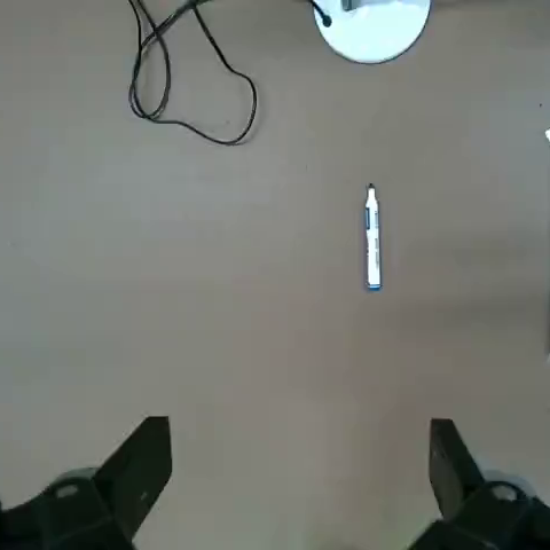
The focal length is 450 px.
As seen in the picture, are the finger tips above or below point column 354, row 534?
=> above
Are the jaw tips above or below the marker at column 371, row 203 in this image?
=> below
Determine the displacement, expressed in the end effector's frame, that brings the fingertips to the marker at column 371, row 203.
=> right 5.9 cm, up 9.7 cm, forward 42.7 cm
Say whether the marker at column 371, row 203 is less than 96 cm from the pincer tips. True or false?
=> true
